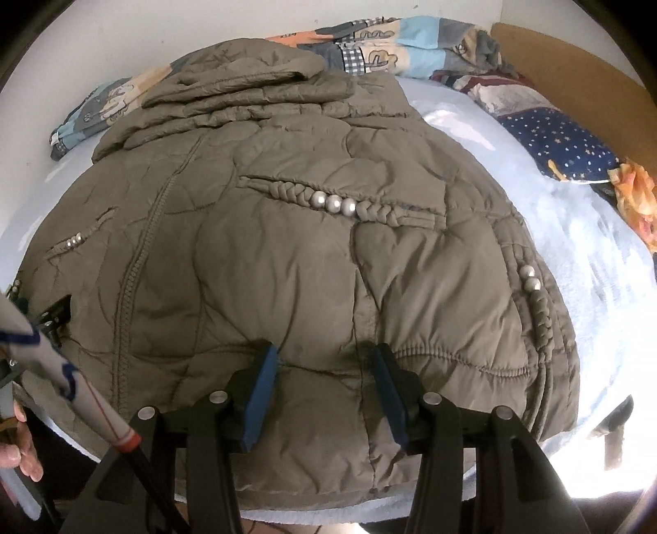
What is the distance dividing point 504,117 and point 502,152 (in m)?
0.270

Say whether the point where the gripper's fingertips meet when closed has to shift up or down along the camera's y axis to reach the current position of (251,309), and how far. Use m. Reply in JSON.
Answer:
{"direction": "up", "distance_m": 0.024}

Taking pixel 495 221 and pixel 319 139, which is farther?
pixel 319 139

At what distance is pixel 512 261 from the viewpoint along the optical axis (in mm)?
122

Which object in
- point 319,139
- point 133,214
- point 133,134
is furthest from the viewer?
point 133,134

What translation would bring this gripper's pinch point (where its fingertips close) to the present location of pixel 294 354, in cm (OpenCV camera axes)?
(-1.5, -0.4, -1.9)

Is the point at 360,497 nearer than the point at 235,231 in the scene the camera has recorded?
Yes

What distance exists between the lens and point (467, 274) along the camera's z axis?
0.117 m

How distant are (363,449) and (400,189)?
0.147 m

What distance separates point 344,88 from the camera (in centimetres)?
23.3

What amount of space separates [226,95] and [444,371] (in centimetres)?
34.2

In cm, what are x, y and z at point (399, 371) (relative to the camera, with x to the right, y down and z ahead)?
(2.9, 3.3, 8.9)

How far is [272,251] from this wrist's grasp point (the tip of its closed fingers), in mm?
60

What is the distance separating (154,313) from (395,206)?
154mm

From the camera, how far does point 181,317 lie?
11.8 cm

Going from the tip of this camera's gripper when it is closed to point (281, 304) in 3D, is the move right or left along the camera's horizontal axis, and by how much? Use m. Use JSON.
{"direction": "left", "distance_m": 0.021}

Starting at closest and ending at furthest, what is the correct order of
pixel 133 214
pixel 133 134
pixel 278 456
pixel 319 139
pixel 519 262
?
pixel 278 456, pixel 519 262, pixel 133 214, pixel 319 139, pixel 133 134

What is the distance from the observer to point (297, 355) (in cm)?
11.0

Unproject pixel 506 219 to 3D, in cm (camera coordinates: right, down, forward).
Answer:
(12.6, -4.4, 13.7)

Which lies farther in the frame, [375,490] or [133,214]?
[133,214]

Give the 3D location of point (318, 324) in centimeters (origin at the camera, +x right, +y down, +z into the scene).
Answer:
(-0.2, 1.9, 11.4)

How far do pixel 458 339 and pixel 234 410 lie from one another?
0.098m

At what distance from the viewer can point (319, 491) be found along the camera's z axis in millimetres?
86

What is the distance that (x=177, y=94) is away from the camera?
212mm

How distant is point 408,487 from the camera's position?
0.309ft

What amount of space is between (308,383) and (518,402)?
107 millimetres

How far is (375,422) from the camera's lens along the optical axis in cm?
9.5
